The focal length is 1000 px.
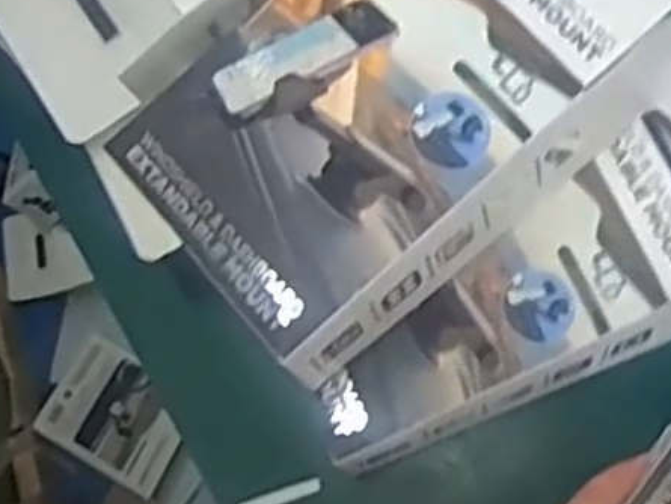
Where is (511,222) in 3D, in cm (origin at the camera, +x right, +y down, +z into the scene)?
(8.6, -1.4, 48.4)

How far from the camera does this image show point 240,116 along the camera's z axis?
1.447ft

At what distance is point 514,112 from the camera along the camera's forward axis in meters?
0.425

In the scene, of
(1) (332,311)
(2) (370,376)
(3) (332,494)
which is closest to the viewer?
(1) (332,311)

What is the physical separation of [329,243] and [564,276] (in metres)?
0.128

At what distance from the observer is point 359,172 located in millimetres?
423

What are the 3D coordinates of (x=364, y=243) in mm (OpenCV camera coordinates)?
(12, -4, 416)

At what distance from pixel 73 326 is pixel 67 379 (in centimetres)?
9.1

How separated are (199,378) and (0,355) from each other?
786 mm

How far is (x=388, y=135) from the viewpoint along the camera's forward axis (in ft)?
1.394

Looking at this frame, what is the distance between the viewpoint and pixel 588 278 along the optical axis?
476mm

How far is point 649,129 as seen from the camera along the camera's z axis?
1.588 feet

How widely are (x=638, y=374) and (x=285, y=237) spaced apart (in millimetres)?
234

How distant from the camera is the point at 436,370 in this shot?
0.472 metres

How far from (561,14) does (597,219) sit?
0.105 meters

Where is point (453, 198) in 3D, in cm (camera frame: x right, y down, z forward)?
(5.0, -2.3, 41.9)

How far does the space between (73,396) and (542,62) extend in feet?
3.169

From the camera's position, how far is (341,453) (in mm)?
475

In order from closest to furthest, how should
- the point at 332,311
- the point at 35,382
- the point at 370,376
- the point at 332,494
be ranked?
the point at 332,311, the point at 370,376, the point at 332,494, the point at 35,382

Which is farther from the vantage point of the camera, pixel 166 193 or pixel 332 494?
pixel 332 494

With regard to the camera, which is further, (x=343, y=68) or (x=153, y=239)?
(x=153, y=239)

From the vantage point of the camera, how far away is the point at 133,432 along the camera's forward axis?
1.242 m

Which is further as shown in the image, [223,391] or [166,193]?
[223,391]
